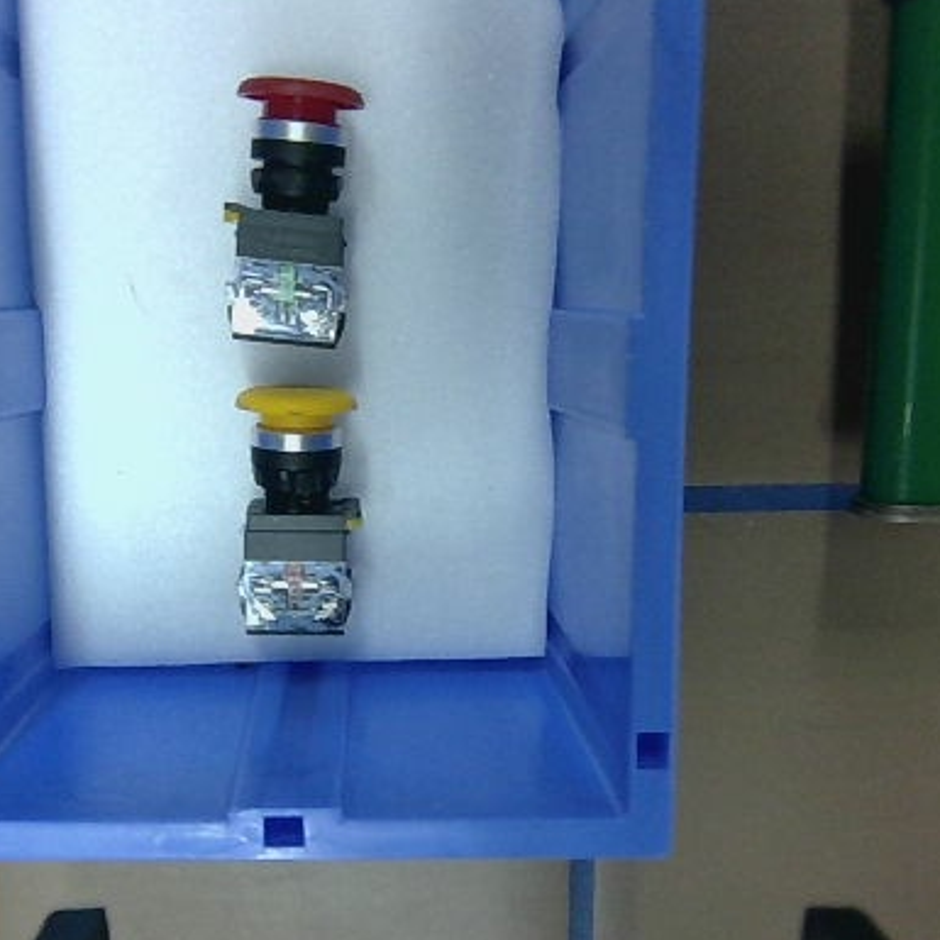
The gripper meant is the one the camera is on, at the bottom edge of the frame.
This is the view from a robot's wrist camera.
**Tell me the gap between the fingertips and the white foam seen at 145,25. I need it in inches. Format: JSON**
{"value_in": 12.0}

